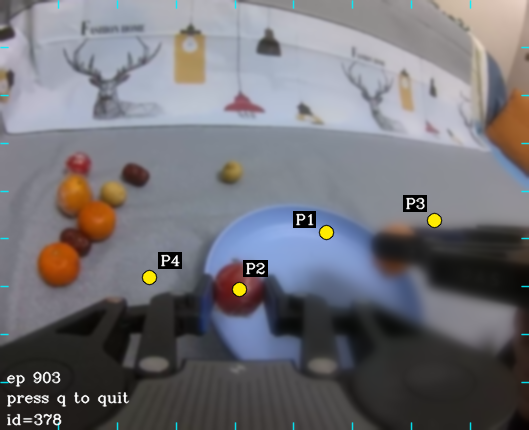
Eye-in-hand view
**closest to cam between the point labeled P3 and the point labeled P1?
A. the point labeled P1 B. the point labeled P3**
A.

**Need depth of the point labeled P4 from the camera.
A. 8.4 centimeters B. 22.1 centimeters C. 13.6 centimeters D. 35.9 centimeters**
B.

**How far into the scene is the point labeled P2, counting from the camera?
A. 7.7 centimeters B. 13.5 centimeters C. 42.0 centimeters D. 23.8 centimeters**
B.

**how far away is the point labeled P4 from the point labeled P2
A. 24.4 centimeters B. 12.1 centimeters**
B.

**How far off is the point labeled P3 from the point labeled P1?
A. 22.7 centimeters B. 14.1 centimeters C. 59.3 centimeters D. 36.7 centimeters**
A.

